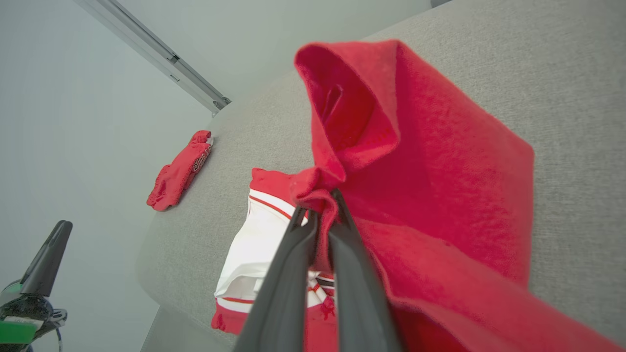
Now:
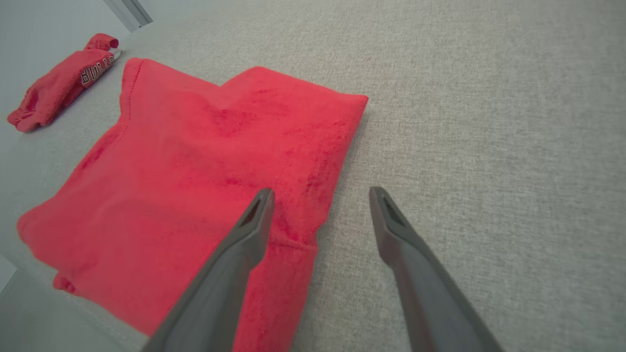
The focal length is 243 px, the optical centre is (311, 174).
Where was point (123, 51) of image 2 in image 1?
[215, 138]
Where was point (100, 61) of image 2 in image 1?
[203, 152]
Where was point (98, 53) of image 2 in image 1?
[200, 146]
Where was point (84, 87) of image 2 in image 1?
[195, 172]
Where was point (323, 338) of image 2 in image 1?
out of view
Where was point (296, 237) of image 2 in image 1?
hidden
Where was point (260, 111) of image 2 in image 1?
hidden
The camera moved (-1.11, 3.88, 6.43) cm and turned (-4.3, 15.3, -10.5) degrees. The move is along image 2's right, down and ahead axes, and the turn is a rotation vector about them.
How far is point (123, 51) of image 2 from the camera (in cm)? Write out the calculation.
In image 1: (215, 138)
Lens distortion: too large to triangulate
Depth by eye ~ 40.6 cm
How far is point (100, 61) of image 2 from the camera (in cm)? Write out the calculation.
In image 1: (203, 152)
Lens distortion: too large to triangulate
Depth by eye ~ 34.6 cm
